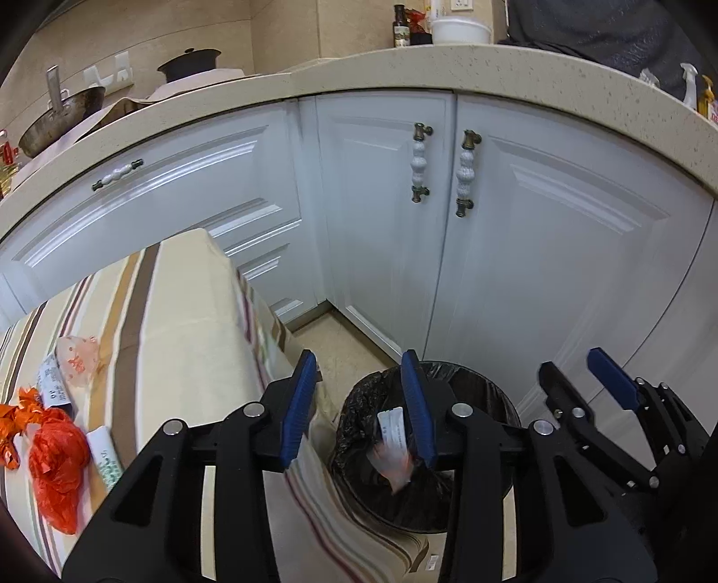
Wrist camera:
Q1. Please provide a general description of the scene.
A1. The photo shows a kitchen with pale panelled cabinets beneath a curved, speckled countertop that holds cookware and bottles. In front of the cabinets are a surface covered with a striped cloth, on which several small crumpled items lie, and an open bin on the floor. Dark gripper parts with blue tips are visible in the foreground.

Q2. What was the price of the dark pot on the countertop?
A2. The photo cannot show that.

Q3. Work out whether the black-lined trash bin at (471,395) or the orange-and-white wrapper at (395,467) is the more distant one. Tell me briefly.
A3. Looks like the black-lined trash bin.

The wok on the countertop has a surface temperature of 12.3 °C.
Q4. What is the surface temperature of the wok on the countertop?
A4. 12.3 °C

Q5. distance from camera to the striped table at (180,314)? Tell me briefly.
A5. Depth: 8.3 inches.

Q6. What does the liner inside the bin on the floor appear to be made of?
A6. The liner appears to be made of thin plastic.

